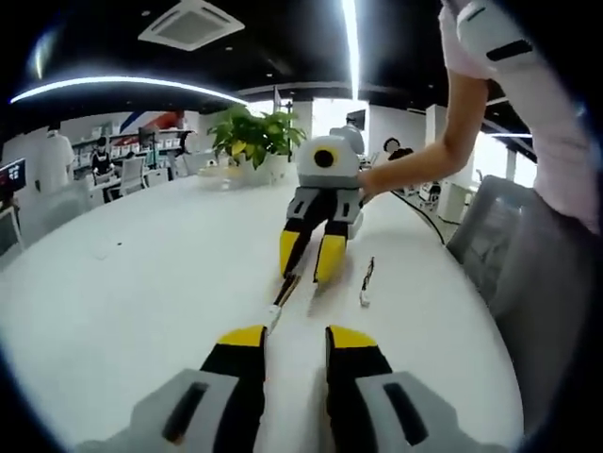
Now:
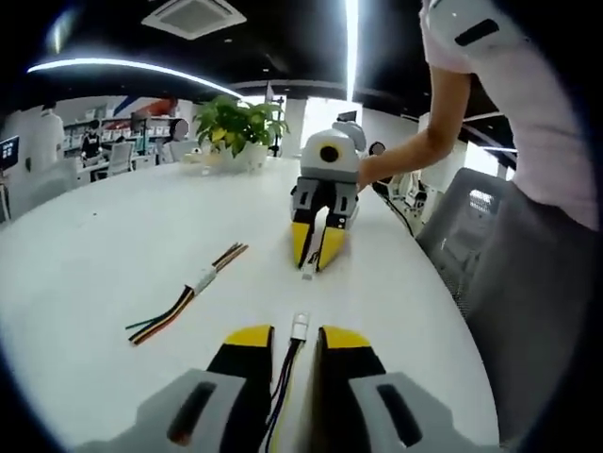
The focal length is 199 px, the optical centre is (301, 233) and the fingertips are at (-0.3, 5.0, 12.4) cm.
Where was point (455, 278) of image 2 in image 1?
[479, 276]
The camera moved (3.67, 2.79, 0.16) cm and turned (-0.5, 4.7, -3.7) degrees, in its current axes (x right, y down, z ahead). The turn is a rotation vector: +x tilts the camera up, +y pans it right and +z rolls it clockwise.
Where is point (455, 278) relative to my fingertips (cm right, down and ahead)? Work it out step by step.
Same point in image 1: (479, 276)
Lens distortion: too large to triangulate
Depth ~ 18.9 cm
Right of the camera ~ 19.3 cm
Down from the camera ~ 5.7 cm
Offset = (right, down, depth) - fingertips = (19.3, 5.7, 18.9) - (-0.3, 5.0, 12.4) = (19.6, 0.7, 6.5) cm
Between the fingers? no
